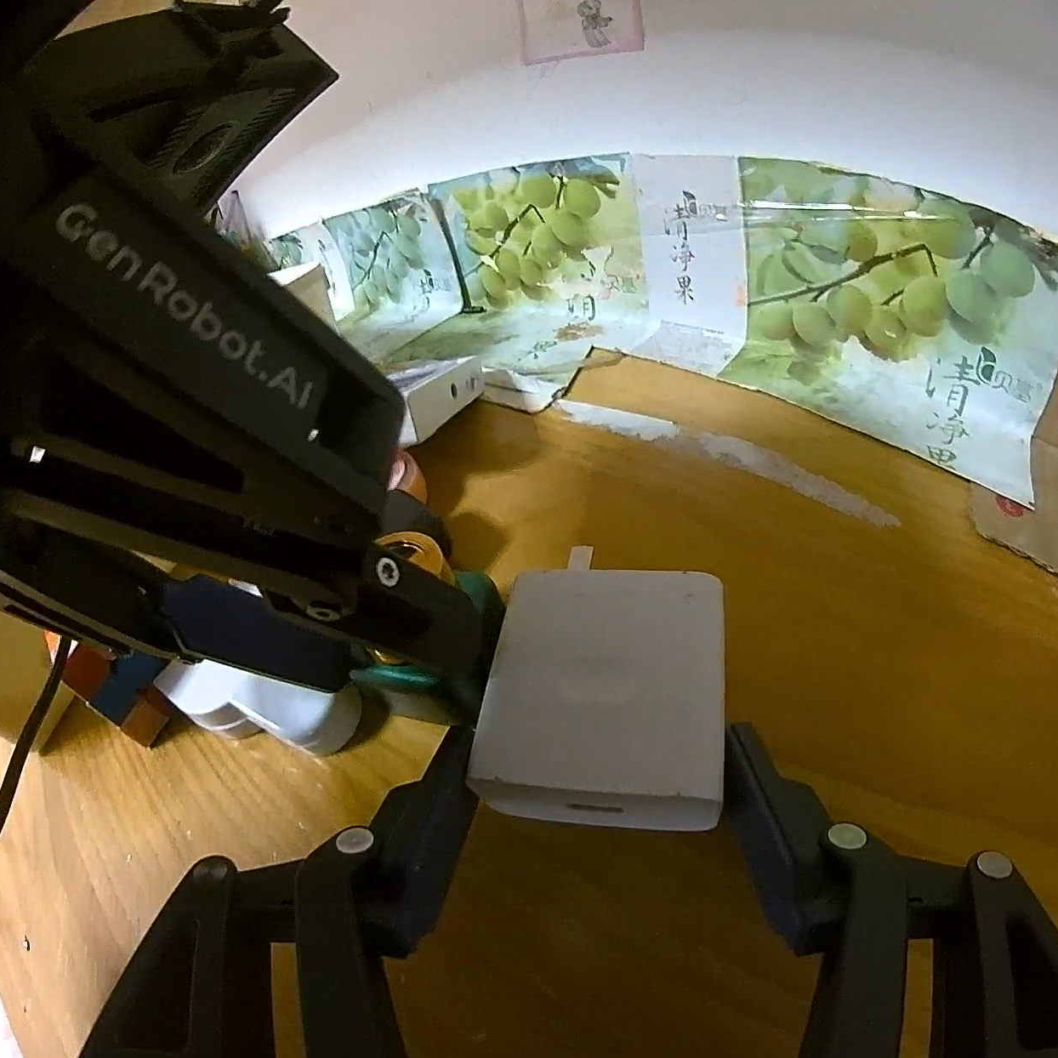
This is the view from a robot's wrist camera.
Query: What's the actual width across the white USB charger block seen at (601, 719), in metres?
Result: 0.051 meters
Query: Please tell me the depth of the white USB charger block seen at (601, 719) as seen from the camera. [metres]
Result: 0.105 meters
